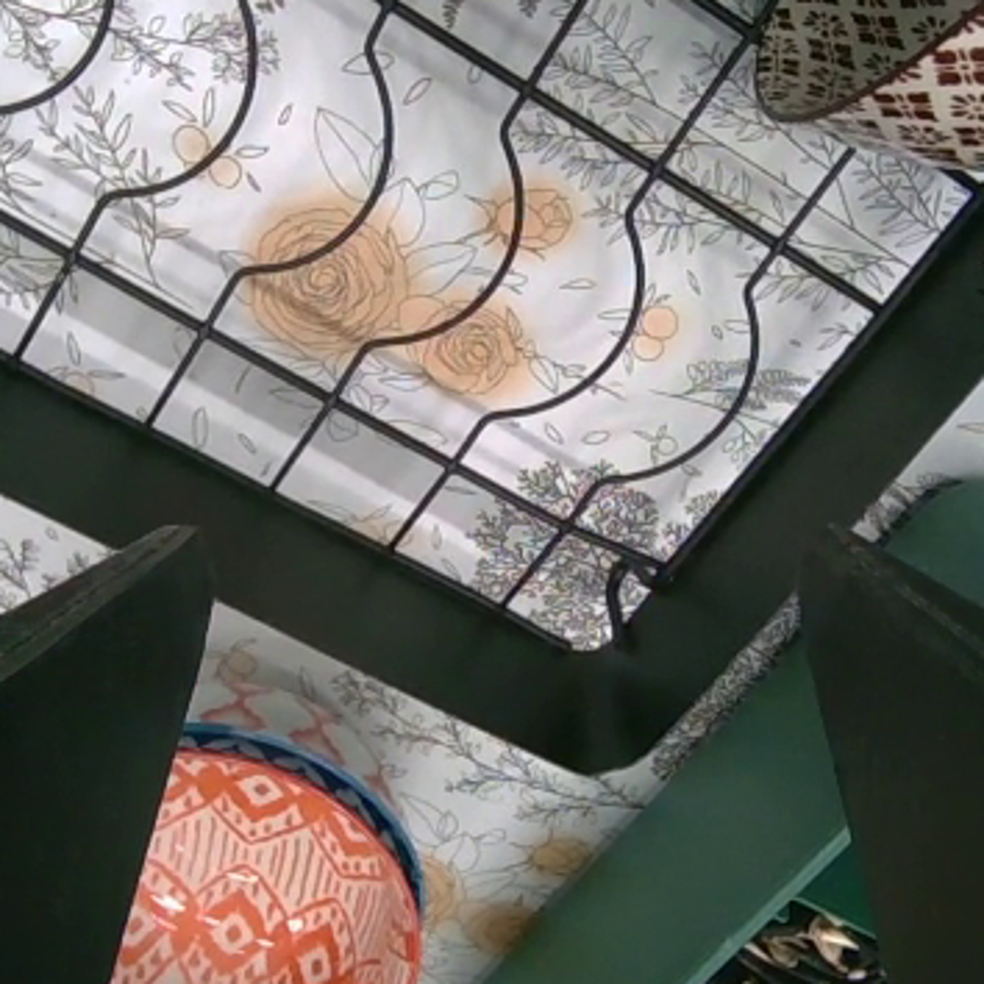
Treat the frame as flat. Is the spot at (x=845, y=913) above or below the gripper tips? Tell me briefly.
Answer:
The spot at (x=845, y=913) appears below the gripper tips in the frame.
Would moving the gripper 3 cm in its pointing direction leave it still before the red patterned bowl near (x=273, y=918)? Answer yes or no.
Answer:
no
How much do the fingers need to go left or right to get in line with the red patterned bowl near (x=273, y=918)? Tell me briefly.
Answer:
7.2 cm left, approximately.
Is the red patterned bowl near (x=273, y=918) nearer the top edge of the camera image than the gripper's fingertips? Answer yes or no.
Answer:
No.
